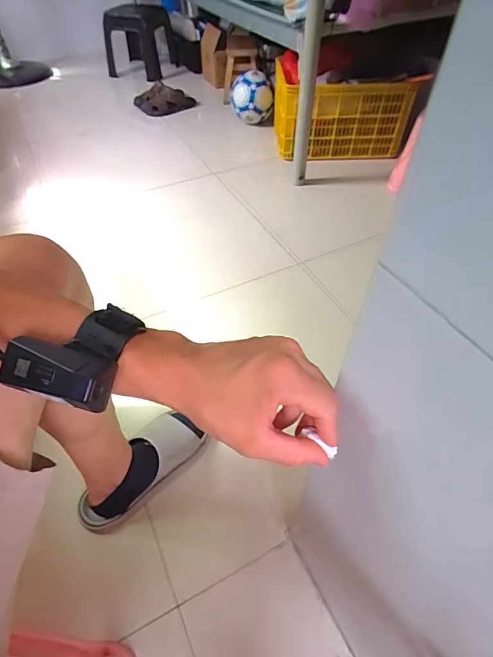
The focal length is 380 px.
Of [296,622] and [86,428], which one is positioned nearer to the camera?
[86,428]

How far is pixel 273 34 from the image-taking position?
1.18 m

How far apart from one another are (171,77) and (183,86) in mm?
327

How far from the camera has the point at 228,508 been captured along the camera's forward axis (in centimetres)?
67.0

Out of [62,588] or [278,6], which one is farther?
[278,6]

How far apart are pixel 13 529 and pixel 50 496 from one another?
31.8cm

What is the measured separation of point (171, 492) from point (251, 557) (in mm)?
179

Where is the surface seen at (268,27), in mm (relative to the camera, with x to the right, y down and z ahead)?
(64, -900, 1134)

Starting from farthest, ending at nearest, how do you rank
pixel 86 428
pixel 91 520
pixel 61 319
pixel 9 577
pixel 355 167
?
pixel 355 167 > pixel 91 520 > pixel 86 428 > pixel 9 577 > pixel 61 319

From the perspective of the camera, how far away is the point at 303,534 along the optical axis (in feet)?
2.07

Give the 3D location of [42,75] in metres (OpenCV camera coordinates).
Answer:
(-1.062, -1.319, 1.977)

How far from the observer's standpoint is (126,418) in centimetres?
79.6

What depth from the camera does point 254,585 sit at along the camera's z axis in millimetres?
592

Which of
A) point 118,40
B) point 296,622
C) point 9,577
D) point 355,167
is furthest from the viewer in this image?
point 118,40

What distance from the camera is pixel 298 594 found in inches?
22.91

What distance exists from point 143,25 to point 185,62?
30.1cm

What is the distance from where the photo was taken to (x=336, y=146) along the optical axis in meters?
1.47

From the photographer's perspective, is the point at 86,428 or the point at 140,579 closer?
the point at 86,428

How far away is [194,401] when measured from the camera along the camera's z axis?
10.18 inches

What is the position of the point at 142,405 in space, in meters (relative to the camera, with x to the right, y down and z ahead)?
(-0.216, 0.159, 0.786)

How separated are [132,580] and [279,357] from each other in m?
0.54

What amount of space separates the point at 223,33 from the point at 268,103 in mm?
477

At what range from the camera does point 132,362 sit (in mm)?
263
